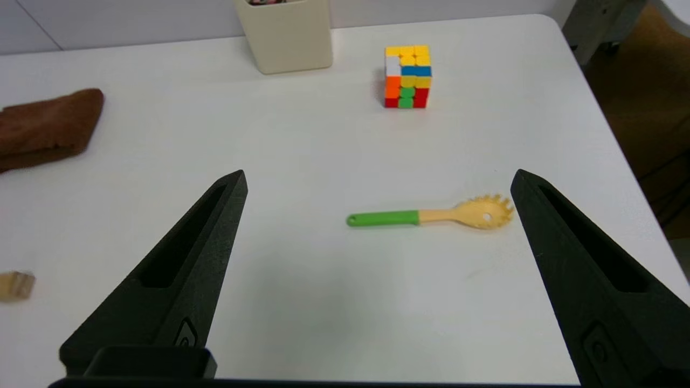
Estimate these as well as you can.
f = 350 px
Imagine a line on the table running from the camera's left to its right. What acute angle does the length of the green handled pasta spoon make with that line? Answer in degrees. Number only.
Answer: 0
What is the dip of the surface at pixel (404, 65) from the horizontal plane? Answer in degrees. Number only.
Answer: 1
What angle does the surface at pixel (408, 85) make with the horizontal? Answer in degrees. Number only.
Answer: 89
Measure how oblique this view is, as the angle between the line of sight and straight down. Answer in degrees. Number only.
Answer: 29
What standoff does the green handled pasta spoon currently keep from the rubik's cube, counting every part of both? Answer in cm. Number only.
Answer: 14.4
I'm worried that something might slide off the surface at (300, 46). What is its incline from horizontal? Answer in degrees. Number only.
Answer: 90
